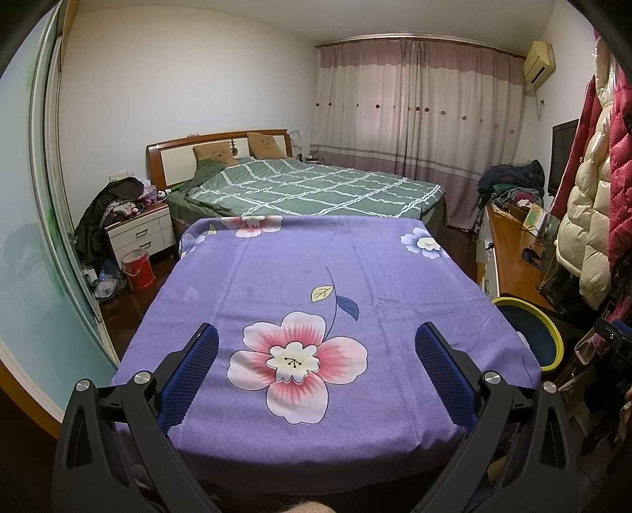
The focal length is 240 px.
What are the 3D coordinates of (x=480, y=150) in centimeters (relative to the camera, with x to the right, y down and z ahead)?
(204.4, -134.4, 223.0)

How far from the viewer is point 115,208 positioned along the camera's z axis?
1.362 metres

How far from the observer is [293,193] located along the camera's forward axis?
1657mm

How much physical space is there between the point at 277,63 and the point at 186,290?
3423 mm

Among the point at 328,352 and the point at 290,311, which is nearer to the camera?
the point at 328,352

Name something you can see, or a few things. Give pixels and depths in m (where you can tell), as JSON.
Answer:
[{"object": "purple floral cloth", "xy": [277, 284], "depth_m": 0.425}, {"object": "white nightstand", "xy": [142, 233], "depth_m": 1.602}, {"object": "yellow-rimmed bin", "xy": [551, 328]}, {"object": "green checked quilt", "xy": [308, 190], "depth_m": 1.742}, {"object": "red bucket", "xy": [138, 270], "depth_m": 1.482}]

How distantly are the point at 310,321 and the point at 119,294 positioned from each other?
1.932m

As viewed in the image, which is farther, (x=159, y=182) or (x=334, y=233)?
(x=159, y=182)

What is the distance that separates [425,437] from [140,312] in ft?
5.832

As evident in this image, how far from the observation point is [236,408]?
21.8cm

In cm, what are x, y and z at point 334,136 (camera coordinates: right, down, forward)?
(30.7, -186.0, 331.6)

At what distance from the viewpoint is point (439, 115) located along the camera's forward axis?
93.00 inches

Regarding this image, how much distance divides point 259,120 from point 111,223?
214.6cm

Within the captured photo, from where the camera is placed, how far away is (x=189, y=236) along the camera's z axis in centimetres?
60.4

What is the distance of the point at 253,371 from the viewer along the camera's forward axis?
0.867 feet

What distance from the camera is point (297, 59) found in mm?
2652

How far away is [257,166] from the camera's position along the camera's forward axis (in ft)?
7.651

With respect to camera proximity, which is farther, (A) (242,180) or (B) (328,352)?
(A) (242,180)
